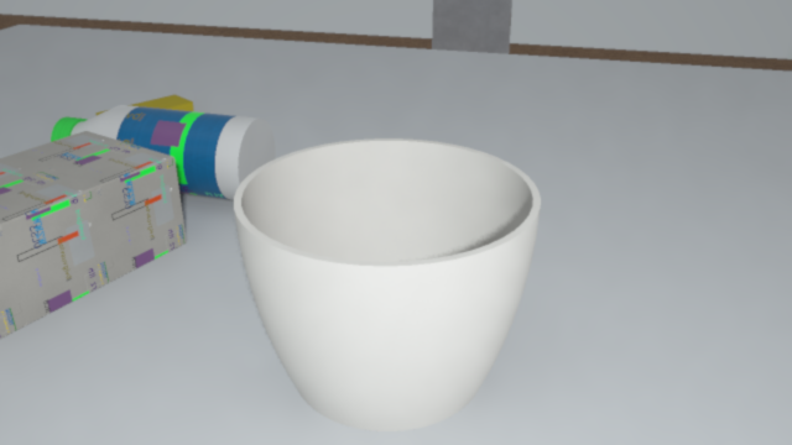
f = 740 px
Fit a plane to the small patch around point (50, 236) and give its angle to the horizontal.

90 deg

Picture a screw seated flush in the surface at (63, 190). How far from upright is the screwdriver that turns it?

1 deg

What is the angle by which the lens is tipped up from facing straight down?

63 deg

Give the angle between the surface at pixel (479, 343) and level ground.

78 deg

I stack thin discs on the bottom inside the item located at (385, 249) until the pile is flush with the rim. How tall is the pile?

3.1 in

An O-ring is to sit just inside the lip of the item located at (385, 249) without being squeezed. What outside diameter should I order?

4.4 in

